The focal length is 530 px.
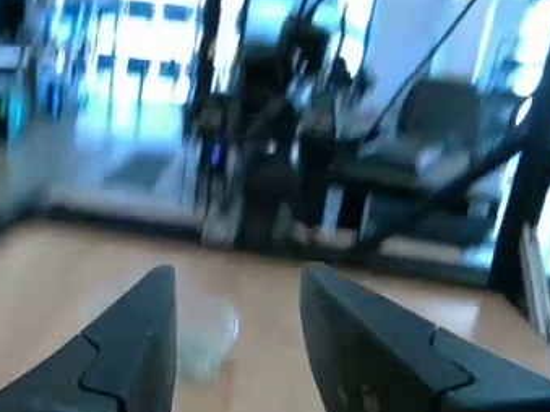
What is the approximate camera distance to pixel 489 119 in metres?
2.547

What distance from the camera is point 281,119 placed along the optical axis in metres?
0.620

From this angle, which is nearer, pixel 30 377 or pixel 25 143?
pixel 30 377

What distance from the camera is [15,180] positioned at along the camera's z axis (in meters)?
3.591

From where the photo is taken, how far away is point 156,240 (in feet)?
2.602

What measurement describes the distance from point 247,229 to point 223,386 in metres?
0.354

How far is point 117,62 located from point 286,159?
4.046m

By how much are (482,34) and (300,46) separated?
10.382 feet

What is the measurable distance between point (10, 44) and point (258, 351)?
436.1cm

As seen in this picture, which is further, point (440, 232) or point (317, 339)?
point (440, 232)

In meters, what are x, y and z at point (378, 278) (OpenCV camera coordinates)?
(0.145, 0.104, 0.798)

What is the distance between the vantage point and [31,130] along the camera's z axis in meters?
5.056

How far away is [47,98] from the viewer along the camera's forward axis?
4.393 m

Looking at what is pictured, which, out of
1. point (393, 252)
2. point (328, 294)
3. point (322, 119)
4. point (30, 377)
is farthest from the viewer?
point (393, 252)

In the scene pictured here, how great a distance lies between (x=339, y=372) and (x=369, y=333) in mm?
15

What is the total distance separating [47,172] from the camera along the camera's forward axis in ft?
12.923

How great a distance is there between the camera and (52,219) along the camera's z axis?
30.94 inches

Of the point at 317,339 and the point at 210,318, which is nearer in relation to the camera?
the point at 317,339

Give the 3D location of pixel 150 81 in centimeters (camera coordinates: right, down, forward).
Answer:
(-109.7, -108.9, 447.4)

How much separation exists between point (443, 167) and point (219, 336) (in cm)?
86.0

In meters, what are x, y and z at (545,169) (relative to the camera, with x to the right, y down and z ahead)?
(0.361, -0.051, 0.779)

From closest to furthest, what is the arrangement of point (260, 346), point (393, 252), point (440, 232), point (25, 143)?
point (260, 346) < point (393, 252) < point (440, 232) < point (25, 143)

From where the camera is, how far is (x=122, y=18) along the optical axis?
4.312m
